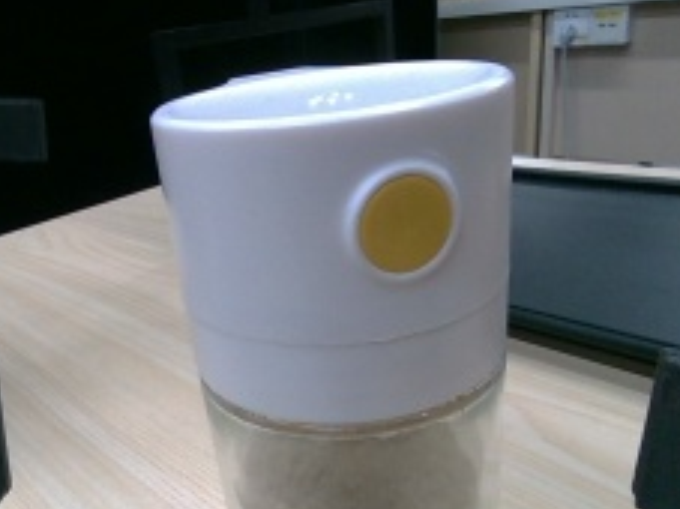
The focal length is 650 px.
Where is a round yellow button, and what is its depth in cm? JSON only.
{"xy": [399, 223], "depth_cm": 8.5}
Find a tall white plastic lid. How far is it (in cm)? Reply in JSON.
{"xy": [337, 223], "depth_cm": 8.5}
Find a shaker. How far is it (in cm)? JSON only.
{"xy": [345, 366], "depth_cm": 9.5}
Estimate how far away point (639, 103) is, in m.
1.406
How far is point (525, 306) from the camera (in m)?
0.285
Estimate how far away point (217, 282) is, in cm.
9.6
